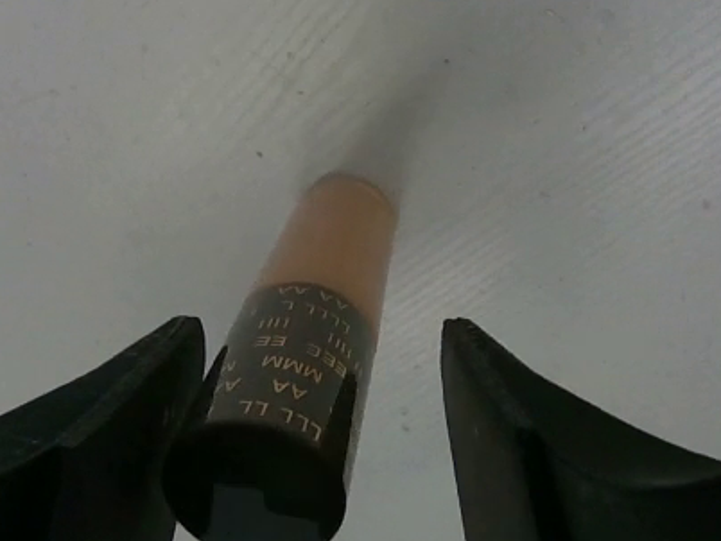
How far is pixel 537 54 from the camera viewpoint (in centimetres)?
18.8

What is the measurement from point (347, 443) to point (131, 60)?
0.144m

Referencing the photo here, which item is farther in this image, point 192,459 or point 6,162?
point 6,162

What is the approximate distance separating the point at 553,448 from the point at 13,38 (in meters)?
0.202

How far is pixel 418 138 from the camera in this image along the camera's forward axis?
0.202m

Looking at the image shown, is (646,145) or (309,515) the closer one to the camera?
(309,515)

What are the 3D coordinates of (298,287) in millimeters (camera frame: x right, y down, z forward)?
(-13, 3, 143)

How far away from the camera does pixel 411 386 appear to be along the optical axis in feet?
0.782

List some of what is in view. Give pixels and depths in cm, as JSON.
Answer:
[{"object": "black-capped tan-brown cylindrical tube", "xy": [330, 264], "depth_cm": 15.5}]

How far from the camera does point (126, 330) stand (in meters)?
0.246

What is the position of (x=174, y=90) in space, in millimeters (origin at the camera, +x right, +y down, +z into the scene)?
(-56, -54, 207)

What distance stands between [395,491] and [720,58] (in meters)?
0.176

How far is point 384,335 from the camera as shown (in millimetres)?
232

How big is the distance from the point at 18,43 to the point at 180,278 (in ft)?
0.288

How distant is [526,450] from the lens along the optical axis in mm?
83

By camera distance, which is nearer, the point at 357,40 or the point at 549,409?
the point at 549,409

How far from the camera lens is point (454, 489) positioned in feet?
0.834

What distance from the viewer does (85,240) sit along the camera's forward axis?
0.233 metres
